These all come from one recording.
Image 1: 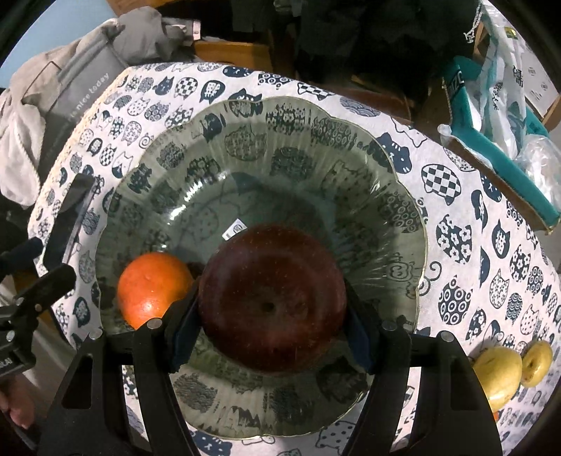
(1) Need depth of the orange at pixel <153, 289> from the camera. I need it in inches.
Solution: 4.8 inches.
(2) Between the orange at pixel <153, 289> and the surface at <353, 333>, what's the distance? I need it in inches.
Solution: 4.8 inches.
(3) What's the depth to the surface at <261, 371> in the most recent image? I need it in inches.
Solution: 3.1 inches.
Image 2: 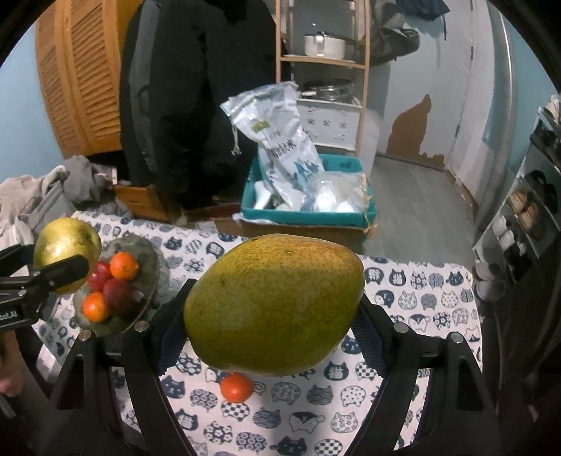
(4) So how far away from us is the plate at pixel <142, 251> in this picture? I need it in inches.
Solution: 17.0 inches.
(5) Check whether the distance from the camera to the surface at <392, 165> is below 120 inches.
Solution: Yes.
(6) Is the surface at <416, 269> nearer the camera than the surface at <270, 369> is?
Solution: No.
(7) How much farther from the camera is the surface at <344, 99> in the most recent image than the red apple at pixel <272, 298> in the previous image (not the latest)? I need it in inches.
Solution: 23.2 inches.
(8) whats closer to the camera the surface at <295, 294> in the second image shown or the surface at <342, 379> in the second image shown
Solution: The surface at <295, 294> in the second image shown.
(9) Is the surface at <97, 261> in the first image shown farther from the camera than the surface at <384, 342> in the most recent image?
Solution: Yes.
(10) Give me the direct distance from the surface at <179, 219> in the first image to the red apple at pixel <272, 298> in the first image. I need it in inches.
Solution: 6.0 inches.
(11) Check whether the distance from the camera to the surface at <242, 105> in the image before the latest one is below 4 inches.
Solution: No.
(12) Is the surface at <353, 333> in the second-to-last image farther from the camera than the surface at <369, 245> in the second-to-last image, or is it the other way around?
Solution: The surface at <369, 245> in the second-to-last image.
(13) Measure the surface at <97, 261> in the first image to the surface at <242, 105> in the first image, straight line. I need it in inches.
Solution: 8.1 inches.
